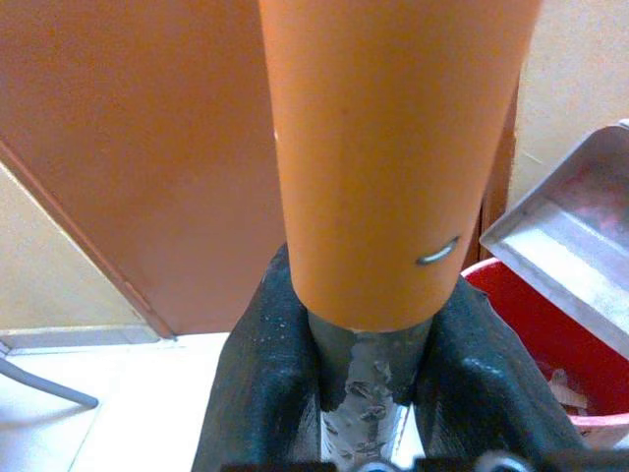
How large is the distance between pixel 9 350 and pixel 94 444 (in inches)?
19.81

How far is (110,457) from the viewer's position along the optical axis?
86.6 centimetres

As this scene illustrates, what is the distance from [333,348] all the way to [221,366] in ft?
0.058

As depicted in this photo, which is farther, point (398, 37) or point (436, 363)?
point (436, 363)

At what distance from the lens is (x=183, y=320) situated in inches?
40.23

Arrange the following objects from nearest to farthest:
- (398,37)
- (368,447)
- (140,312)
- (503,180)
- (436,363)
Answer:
(398,37)
(436,363)
(368,447)
(503,180)
(140,312)

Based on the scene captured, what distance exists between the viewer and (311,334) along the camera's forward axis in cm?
6.5

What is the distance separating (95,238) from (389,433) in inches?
35.54

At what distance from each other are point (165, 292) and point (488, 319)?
3.183ft

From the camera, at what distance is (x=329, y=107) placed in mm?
48

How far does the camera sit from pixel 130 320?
3.416 ft

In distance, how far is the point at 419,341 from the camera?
0.213 ft

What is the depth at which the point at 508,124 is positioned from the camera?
585 millimetres

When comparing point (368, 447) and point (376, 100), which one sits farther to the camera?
point (368, 447)

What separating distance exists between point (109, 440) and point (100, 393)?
13.9 cm

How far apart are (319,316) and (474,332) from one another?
0.97 inches

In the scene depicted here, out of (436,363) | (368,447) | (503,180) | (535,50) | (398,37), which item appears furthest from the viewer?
(503,180)

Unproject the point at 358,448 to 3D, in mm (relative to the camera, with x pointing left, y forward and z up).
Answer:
(-9, 88, -46)

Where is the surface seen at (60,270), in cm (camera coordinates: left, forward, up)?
(59.6, 92.1, -7.5)

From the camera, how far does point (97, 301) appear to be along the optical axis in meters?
0.991

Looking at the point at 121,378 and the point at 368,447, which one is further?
the point at 121,378

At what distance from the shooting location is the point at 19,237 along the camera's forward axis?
85.9cm

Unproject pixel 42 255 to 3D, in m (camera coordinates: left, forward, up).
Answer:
(0.616, 0.890, -0.037)
